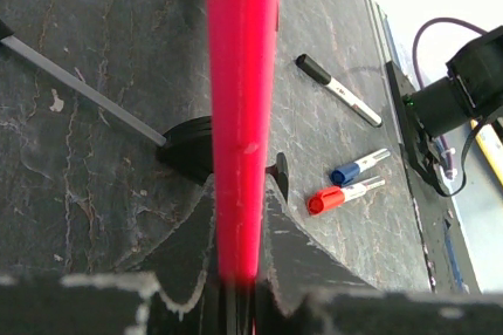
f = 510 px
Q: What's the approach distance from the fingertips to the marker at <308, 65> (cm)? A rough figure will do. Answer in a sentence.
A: The remaining forward travel before the fingers are even with the marker at <308, 65> is 24 cm.
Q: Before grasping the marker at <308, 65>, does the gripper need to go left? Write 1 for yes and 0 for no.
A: 0
